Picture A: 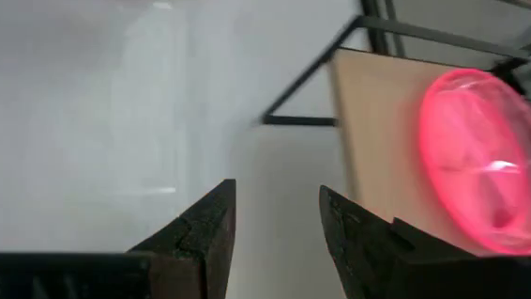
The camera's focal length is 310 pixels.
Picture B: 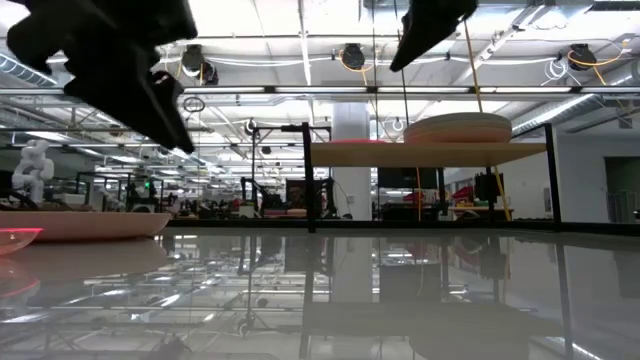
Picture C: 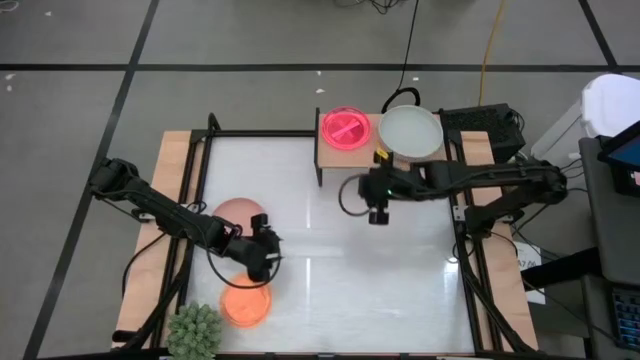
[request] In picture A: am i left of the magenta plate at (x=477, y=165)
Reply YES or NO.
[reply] YES
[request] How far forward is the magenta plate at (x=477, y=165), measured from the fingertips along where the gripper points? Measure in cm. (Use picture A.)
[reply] 13.6 cm
